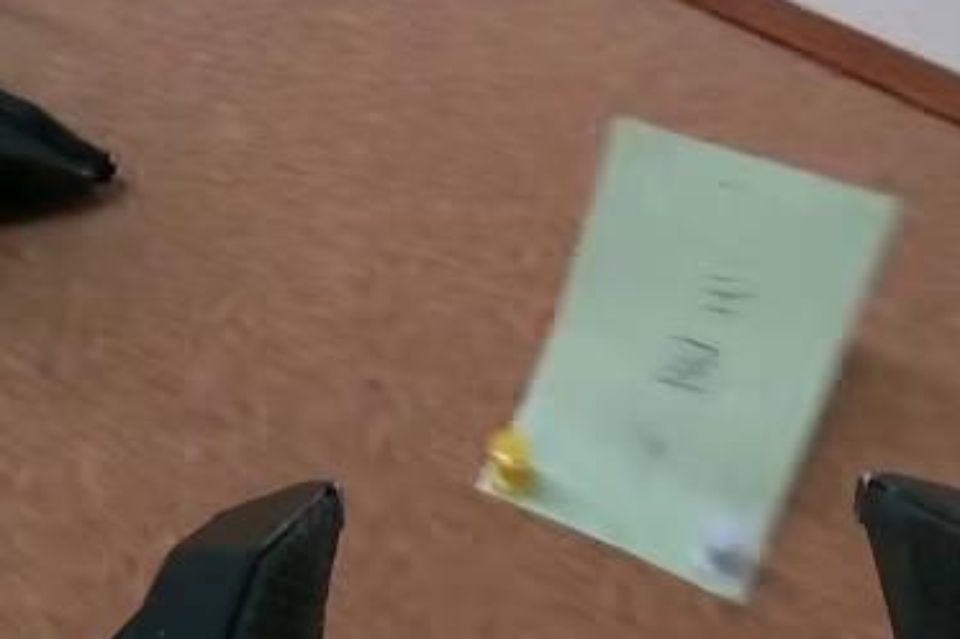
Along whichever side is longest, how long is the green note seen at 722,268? About 7.3 cm.
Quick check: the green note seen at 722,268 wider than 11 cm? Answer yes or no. No.
